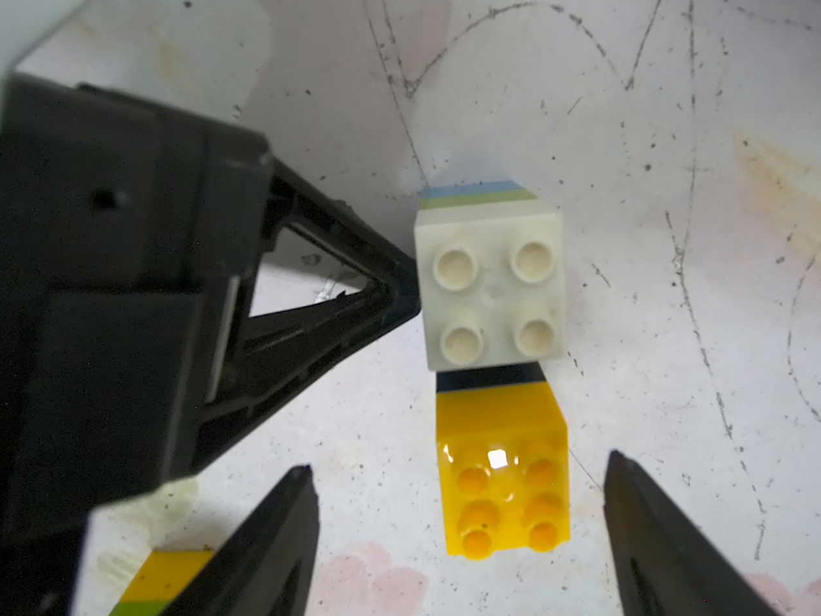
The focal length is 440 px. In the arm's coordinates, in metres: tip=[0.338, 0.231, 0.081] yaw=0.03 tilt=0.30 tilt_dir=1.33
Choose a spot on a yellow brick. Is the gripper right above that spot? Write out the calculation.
Yellow brick: at (505, 506)
Going straight down, the gripper lands at: (458, 468)
Gap right in the image: about 0.012 m
Gap up in the image: about -0.010 m
Image right, in the arm's axes = (cos(yaw), sin(yaw)) = (cos(0.03), sin(0.03)) = (1.000, 0.030)
Image up, in the arm's axes = (-sin(yaw), cos(yaw)) = (-0.030, 1.000)
Move = gap right * image right + gap up * image up = 0.012 * (1.000, 0.030) + (-0.010) * (-0.030, 1.000) = (0.012, -0.010) m
Goal = tip + move = (0.338, 0.231) + (0.012, -0.010) = (0.350, 0.221) m
Distance to move = sqrt(0.012^2 + (-0.010)^2) = 0.016 m
Lined up (within 0.02 m)? 0.016 < 0.02, so yes
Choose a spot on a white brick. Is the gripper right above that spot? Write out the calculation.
White brick: at (492, 291)
Going straight down, the gripper lands at: (458, 468)
Gap right in the image: about 0.007 m
Gap up in the image: about 0.040 m
Image right, in the arm's axes = (cos(yaw), sin(yaw)) = (cos(0.03), sin(0.03)) = (1.000, 0.030)
Image up, in the arm's axes = (-sin(yaw), cos(yaw)) = (-0.030, 1.000)
Move = gap right * image right + gap up * image up = 0.007 * (1.000, 0.030) + 0.040 * (-0.030, 1.000) = (0.006, 0.040) m
Goal = tip + move = (0.338, 0.231) + (0.006, 0.040) = (0.344, 0.271) m
Distance to move = sqrt(0.006^2 + 0.040^2) = 0.040 m
Lined up (within 0.02 m)? 0.040 >= 0.02, so no
